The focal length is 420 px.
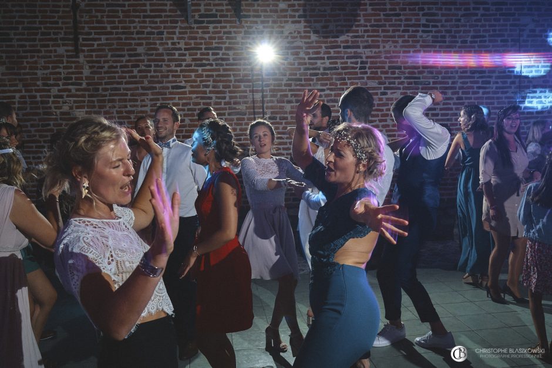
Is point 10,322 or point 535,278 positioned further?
point 535,278

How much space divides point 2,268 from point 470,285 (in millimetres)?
4120

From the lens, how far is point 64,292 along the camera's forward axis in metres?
4.44

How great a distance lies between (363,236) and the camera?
1.84 metres

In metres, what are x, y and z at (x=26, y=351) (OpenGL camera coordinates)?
(-1.32, -0.89, -2.23)

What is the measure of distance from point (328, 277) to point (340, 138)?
688 millimetres

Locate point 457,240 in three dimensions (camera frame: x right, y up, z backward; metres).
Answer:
(2.62, -0.82, -6.10)

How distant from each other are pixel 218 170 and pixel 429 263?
3575 mm

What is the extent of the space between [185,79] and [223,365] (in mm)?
4415

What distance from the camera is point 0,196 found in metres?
2.13

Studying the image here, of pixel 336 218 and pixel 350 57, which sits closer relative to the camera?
pixel 336 218

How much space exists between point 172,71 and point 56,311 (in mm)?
3365

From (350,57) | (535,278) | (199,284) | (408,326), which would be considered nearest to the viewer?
(199,284)

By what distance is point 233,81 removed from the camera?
5.87m

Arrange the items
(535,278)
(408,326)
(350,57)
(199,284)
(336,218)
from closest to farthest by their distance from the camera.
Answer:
(336,218) < (199,284) < (535,278) < (408,326) < (350,57)

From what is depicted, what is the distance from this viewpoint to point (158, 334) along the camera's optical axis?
155cm

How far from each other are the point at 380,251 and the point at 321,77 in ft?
8.31

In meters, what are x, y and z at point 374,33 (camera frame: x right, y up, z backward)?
(1.39, 2.13, -5.96)

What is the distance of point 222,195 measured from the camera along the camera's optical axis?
2.36m

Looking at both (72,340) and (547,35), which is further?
(547,35)

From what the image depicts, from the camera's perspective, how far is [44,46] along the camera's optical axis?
5582 mm

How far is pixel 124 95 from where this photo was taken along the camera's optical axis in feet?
18.9

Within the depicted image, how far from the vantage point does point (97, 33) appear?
18.4 feet
